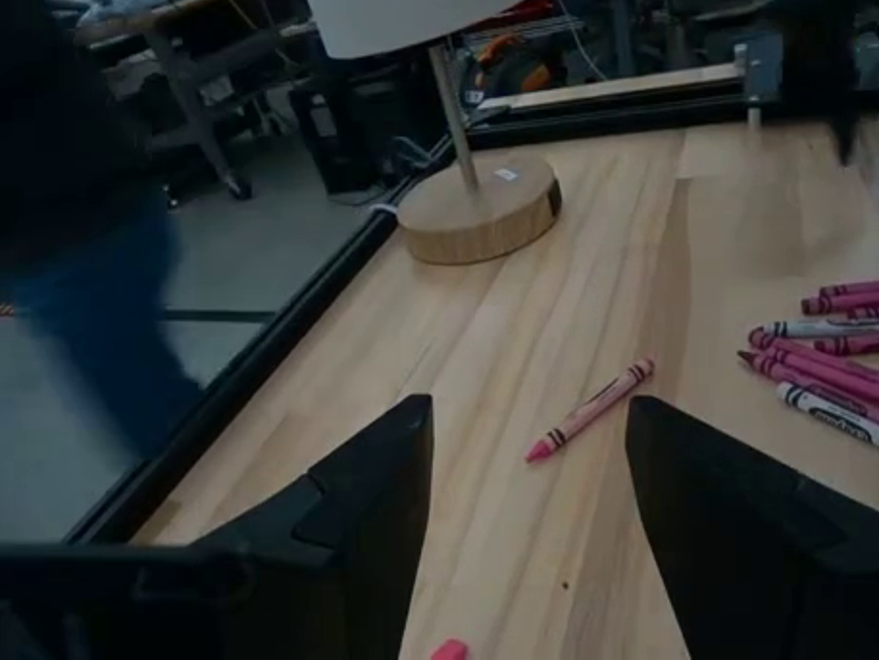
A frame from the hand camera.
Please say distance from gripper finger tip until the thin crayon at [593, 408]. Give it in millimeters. Roughly 224 millimeters.
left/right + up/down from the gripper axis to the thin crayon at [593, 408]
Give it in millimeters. 49 millimeters right, then 100 millimeters down.
